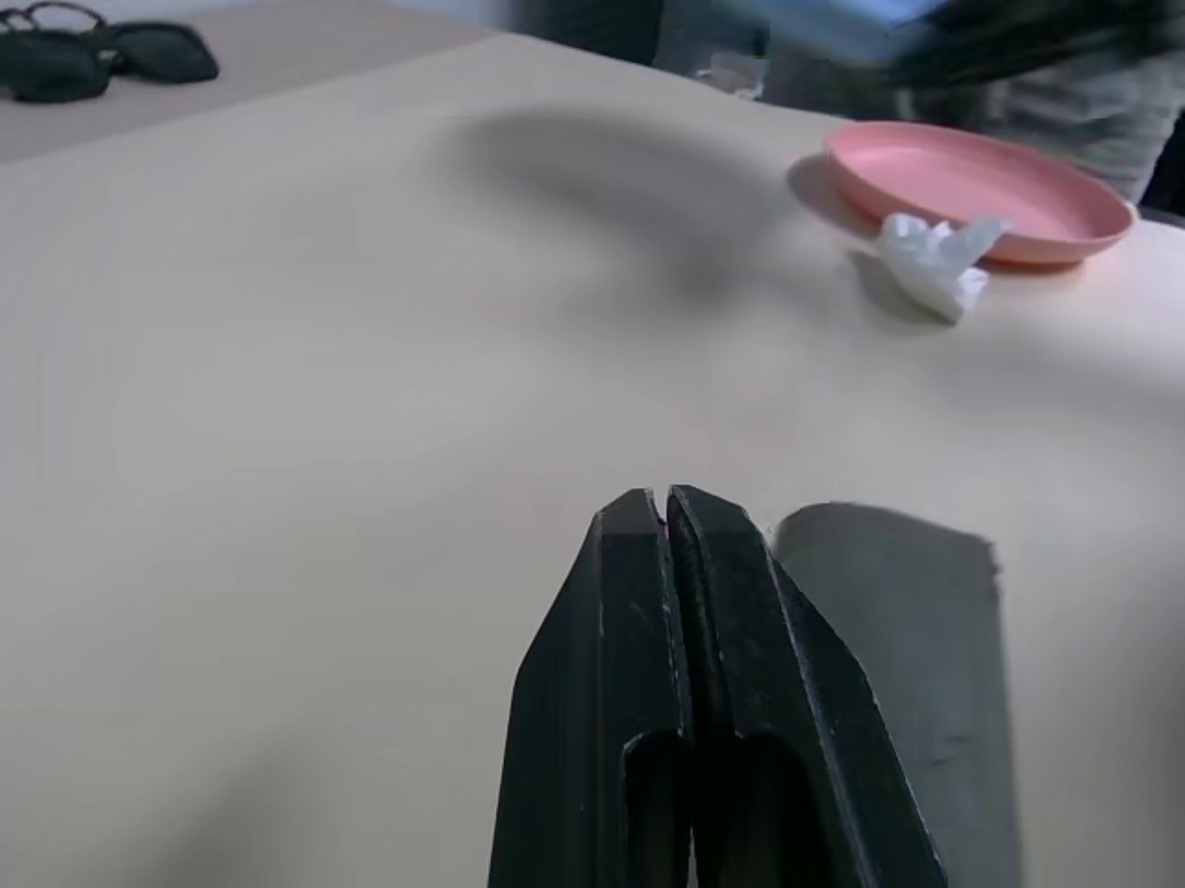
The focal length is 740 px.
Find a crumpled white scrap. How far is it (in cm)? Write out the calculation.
Location: (937, 259)
Edge pixels: (880, 237), (986, 274)
Span in the image = sqrt((986 - 880)^2 + (274 - 237)^2) = 112 px
Actual span ≈ 5.5 cm
Distance from the camera = focal length * actual span / span in the image = 740 * 5.5 / 112 = 36.3 cm
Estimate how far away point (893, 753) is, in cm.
5.9
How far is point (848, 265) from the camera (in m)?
0.385
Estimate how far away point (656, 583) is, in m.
0.072
